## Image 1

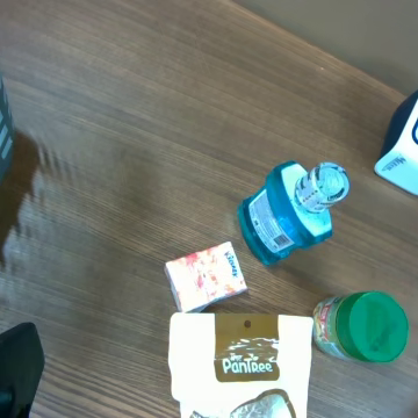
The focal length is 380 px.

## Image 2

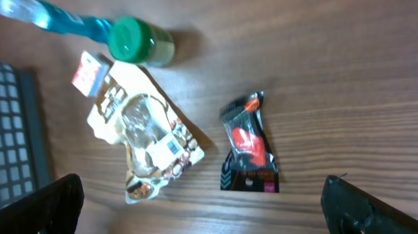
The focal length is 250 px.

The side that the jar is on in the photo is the left.
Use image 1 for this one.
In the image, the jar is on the right.
